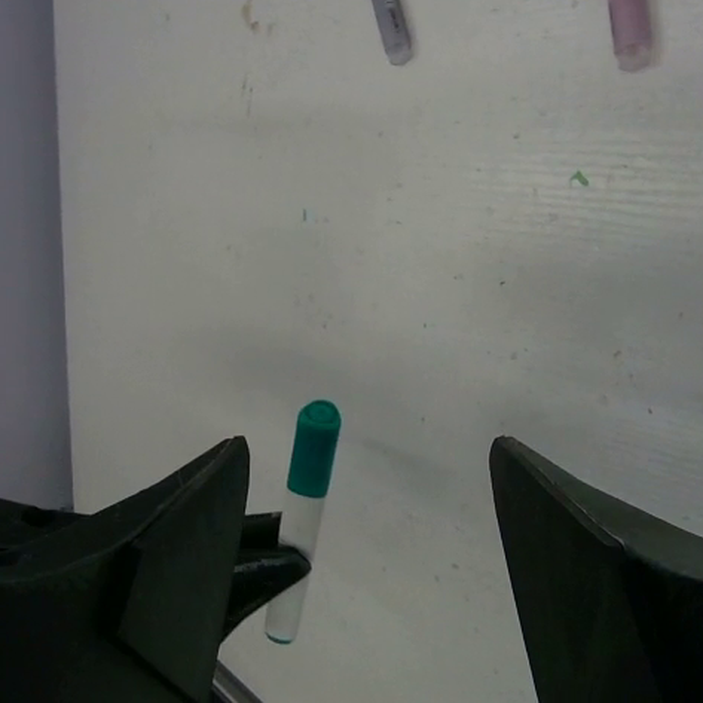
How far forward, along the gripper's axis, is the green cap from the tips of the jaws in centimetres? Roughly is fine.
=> Approx. 1cm.
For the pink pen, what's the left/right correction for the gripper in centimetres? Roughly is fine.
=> Right by 9cm.
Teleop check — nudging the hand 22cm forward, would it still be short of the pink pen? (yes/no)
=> No.
